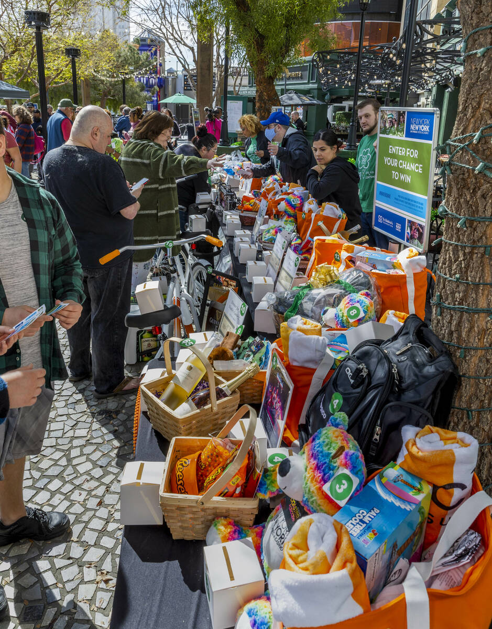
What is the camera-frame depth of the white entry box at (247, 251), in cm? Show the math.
Edges: (244, 242), (244, 264)
Actual size across the line of sight ≈ 18.0 cm
Size in the image = 264 - 242 = 22 px
Focal length ≈ 490 px
Depth = focal length * actual size / size in the image = 490 * 18.0 / 22 = 400.9 cm
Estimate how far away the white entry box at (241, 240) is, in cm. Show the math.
Edges: (249, 238), (234, 254)
Actual size across the line of sight ≈ 19.7 cm
Size in the image = sqrt((249 - 234)^2 + (254 - 238)^2) = 22 px
Depth = focal length * actual size / size in the image = 490 * 19.7 / 22 = 438.8 cm
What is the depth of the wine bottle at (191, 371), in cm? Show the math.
Edges: (218, 333), (167, 406)
Actual size across the line of sight ≈ 36.2 cm
Size in the image = sqrt((218 - 167)^2 + (406 - 333)^2) = 89 px
Depth = focal length * actual size / size in the image = 490 * 36.2 / 89 = 199.3 cm
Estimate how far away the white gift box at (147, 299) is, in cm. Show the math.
Edges: (146, 281), (153, 312)
Actual size across the line of sight ≈ 20.2 cm
Size in the image = sqrt((153 - 146)^2 + (312 - 281)^2) = 32 px
Depth = focal length * actual size / size in the image = 490 * 20.2 / 32 = 309.3 cm
